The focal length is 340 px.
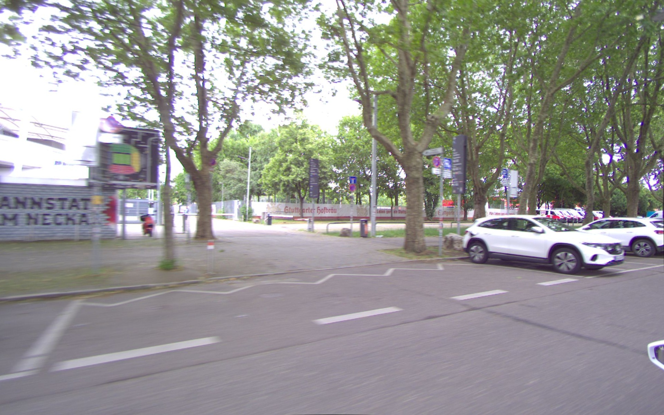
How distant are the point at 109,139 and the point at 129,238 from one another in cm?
801

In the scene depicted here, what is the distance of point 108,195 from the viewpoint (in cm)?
1599

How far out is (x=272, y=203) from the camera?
42.6 metres

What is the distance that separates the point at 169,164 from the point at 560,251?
1085 cm

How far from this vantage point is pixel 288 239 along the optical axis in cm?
1686

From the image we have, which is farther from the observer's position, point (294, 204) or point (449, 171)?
point (294, 204)

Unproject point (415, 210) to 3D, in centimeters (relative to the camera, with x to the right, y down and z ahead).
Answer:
(331, 1, 1386)

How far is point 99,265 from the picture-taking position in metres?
9.11

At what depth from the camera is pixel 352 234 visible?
20.5 meters

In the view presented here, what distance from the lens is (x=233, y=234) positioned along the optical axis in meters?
18.7

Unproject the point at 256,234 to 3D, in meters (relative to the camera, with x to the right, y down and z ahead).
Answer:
(-4.37, 1.31, 18.96)

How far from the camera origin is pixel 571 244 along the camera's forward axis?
9305 millimetres

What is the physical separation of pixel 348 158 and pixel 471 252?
39873mm

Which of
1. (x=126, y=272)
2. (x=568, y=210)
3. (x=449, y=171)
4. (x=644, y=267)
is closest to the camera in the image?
(x=126, y=272)

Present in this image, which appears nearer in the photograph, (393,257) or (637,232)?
(393,257)

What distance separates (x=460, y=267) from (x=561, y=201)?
250 ft

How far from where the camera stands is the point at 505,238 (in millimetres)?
10732

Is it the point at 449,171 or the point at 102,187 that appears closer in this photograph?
the point at 449,171

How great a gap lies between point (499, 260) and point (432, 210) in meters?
42.1

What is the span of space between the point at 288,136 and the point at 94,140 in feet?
107

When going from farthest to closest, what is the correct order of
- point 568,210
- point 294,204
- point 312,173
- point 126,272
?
point 568,210 → point 294,204 → point 312,173 → point 126,272

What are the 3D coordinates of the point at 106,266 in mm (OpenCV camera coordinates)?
(-5845, 1379, 8728)

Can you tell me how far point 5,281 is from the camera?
7.26 m
